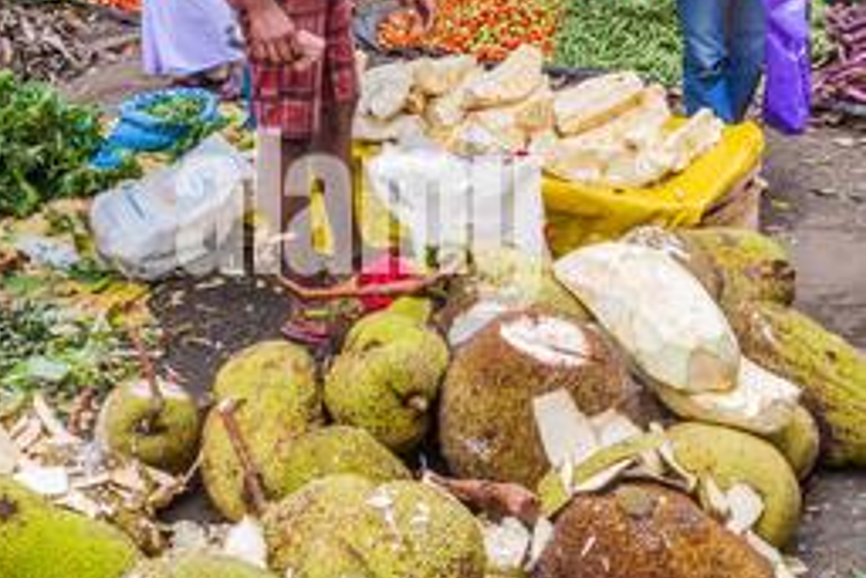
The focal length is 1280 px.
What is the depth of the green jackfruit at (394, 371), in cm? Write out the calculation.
Edges: (405, 308), (344, 425)
True size ≈ 28.8 cm
Size in pixels = sqrt((405 - 344)^2 + (425 - 308)^2) = 132 px
Depth = focal length * true size / size in pixels = 1280 * 28.8 / 132 = 279.3 cm
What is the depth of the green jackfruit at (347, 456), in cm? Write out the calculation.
Edges: (267, 480), (402, 461)
True size ≈ 27.8 cm
Size in pixels = sqrt((402 - 267)^2 + (480 - 461)^2) = 136 px
Depth = focal length * true size / size in pixels = 1280 * 27.8 / 136 = 261.6 cm
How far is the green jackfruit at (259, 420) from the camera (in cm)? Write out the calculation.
Edges: (308, 350), (208, 498)
True size ≈ 39.7 cm
Size in pixels = sqrt((308 - 208)^2 + (498 - 350)^2) = 179 px
Depth = focal length * true size / size in pixels = 1280 * 39.7 / 179 = 283.9 cm
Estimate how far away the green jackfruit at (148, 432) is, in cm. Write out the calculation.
Edges: (96, 426), (201, 426)
True size ≈ 24.2 cm
Size in pixels = 201 - 96 = 105 px
Depth = focal length * true size / size in pixels = 1280 * 24.2 / 105 = 295.0 cm
